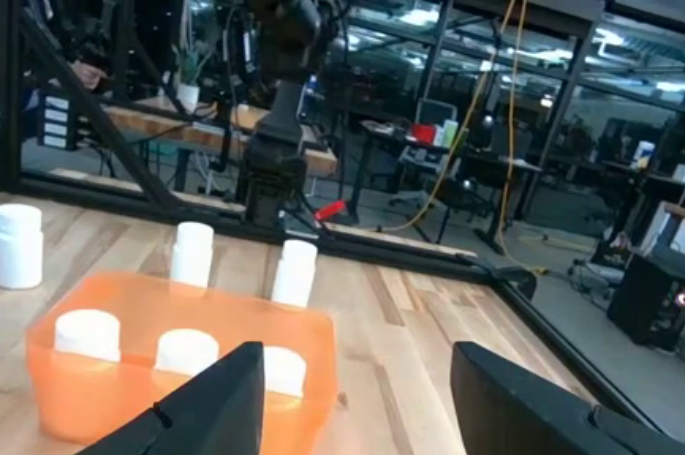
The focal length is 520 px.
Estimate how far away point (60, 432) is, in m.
0.308
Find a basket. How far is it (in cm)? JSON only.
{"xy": [103, 394], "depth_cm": 29.5}
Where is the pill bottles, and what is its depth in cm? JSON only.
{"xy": [18, 247], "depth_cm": 46.2}
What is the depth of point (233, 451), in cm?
7.8
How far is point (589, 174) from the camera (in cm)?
411.3
